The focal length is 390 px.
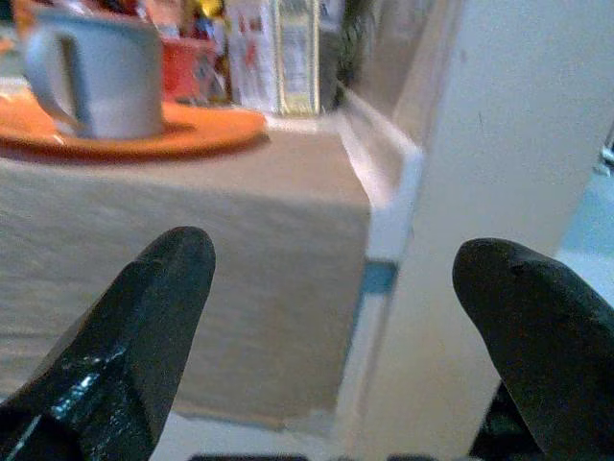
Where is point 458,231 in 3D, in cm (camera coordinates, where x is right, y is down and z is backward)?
(8.7, 0.3, -22.3)

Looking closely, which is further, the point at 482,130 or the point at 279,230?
the point at 279,230

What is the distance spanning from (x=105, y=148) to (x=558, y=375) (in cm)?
23.5

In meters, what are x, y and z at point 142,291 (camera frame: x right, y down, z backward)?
(-0.028, 0.011, -0.067)

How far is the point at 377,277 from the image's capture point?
0.810 ft

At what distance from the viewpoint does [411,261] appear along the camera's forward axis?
23.3 centimetres

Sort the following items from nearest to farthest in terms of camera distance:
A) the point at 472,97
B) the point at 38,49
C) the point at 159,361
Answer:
the point at 159,361
the point at 472,97
the point at 38,49

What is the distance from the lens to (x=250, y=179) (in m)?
0.243

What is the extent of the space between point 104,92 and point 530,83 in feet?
0.824

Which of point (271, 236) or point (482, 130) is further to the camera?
point (271, 236)

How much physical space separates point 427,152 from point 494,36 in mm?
59

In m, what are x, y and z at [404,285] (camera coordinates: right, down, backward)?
(0.061, 0.037, -0.241)

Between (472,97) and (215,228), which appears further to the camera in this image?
(215,228)

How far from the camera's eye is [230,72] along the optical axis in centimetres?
58.4

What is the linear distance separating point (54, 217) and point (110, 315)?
21.0cm

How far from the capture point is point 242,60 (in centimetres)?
55.3

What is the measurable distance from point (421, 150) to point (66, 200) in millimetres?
204

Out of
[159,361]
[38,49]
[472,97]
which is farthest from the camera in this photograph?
[38,49]

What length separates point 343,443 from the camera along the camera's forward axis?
31.4 centimetres

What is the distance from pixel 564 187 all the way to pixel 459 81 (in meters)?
0.083

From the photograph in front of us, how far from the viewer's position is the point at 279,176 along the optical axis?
25.6 cm

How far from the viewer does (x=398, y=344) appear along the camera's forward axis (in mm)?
261

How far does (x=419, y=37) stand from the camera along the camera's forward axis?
243mm
